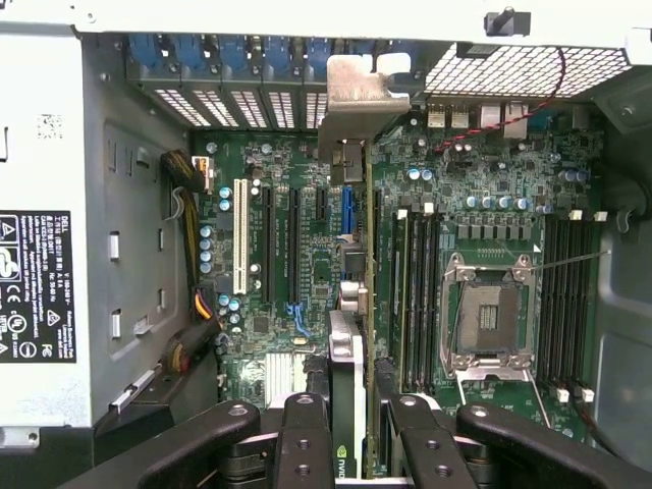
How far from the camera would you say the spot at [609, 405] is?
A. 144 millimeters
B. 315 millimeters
B.
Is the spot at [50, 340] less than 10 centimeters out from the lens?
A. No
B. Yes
A.
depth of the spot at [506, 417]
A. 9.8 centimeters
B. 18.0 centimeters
A.
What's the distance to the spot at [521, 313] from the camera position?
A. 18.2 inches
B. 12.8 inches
B.
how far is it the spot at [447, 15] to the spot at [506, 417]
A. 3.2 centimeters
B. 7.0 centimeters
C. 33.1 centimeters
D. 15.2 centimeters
D.
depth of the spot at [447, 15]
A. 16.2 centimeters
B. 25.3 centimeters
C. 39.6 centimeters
A.
